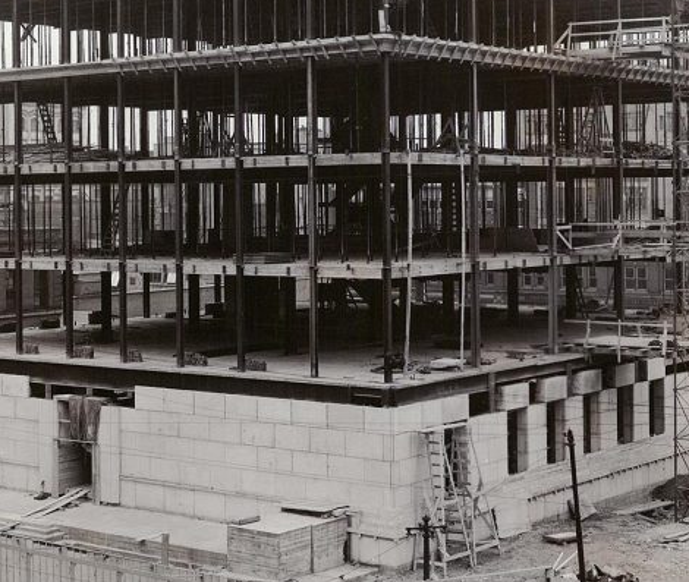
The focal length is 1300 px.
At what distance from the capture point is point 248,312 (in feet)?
172

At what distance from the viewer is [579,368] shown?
43.7m

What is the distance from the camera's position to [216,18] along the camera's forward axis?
4998 cm

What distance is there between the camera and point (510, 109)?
2008 inches

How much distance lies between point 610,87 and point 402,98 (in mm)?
11862

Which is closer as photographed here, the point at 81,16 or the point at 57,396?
the point at 57,396

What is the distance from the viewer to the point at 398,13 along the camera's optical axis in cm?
4789

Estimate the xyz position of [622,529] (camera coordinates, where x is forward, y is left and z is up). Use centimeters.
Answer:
(3897, -820, -705)

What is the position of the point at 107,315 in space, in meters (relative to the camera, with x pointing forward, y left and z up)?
(51.57, 9.44, -1.00)

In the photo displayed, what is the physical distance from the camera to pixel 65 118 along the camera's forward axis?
147 feet

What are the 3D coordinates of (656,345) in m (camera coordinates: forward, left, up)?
(47.01, -11.16, -1.93)

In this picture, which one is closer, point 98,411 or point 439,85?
point 98,411

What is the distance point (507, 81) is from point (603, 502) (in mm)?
15673

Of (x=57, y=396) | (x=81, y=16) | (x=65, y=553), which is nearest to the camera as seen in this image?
(x=65, y=553)

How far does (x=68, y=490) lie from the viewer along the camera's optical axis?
4208 centimetres

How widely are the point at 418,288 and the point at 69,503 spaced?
119 ft

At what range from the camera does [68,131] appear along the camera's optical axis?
146ft

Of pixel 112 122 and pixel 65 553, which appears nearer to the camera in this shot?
pixel 65 553

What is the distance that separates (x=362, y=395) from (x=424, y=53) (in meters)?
10.2

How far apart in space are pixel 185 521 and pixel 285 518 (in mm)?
5028

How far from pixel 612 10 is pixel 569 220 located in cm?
870

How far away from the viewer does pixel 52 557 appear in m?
28.3

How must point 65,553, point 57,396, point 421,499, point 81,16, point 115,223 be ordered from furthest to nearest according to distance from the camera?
1. point 115,223
2. point 81,16
3. point 57,396
4. point 421,499
5. point 65,553
